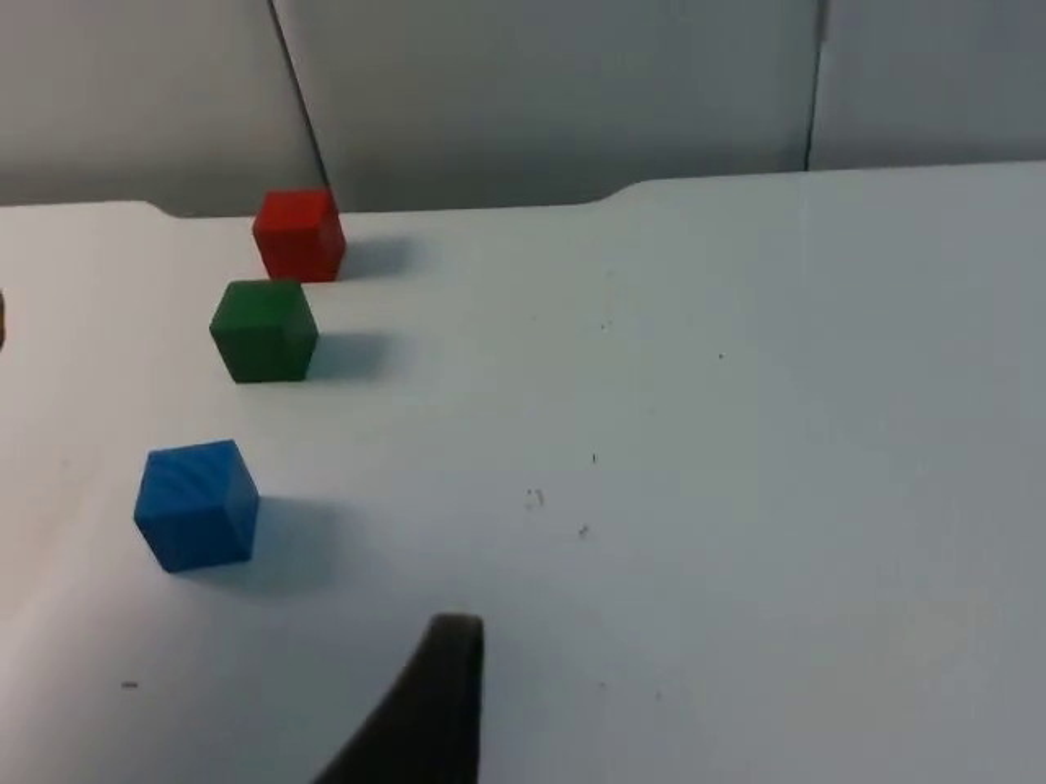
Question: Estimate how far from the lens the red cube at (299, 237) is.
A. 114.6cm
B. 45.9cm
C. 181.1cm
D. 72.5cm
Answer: D.

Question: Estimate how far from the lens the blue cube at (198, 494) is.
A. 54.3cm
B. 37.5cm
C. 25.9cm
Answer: A.

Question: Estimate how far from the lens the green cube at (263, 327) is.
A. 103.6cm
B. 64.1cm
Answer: B.

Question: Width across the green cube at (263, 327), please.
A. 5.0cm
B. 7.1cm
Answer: B.

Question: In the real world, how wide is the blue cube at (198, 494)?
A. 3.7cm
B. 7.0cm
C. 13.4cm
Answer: B.

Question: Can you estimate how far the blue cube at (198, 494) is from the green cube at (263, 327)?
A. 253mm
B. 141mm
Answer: B.

